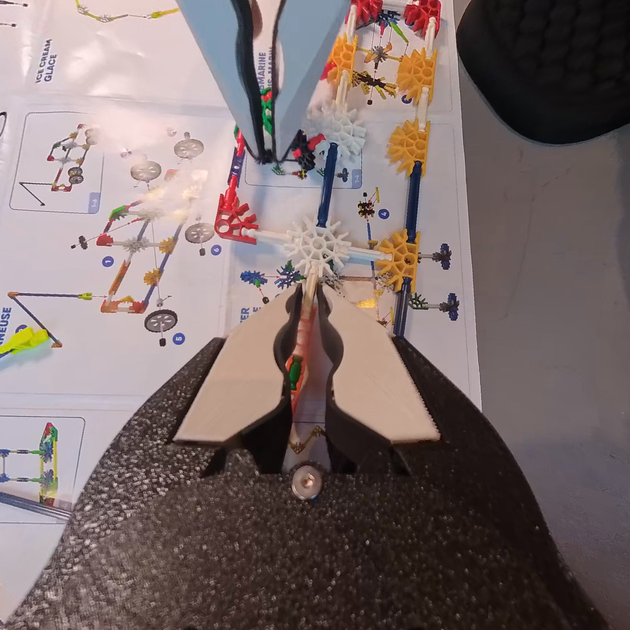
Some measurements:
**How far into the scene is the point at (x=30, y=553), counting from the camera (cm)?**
About 13.2 centimetres from the camera.

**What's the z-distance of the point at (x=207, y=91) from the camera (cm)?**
Looks like 17.7 centimetres.

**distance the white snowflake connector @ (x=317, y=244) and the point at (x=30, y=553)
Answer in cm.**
Roughly 21.6 centimetres.

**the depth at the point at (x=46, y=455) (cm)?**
It's 13.9 centimetres away.

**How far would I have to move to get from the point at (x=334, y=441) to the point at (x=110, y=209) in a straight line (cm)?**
About 18.8 centimetres apart.

